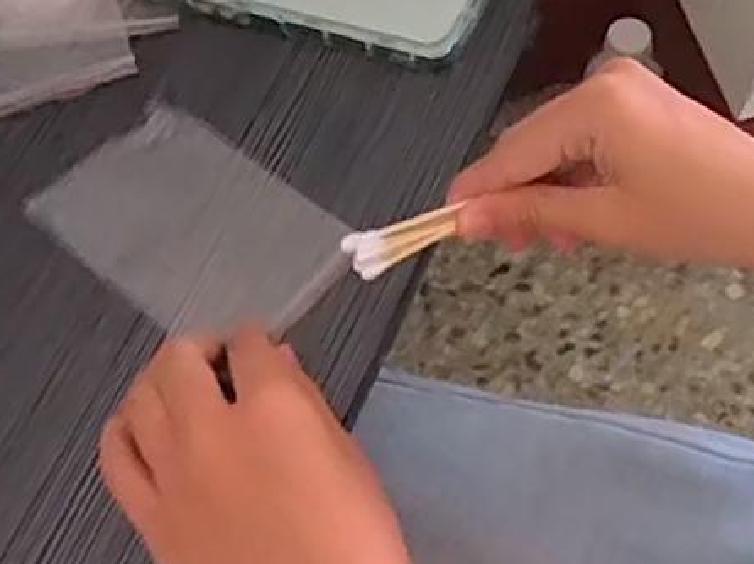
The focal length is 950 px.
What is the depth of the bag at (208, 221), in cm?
39.8
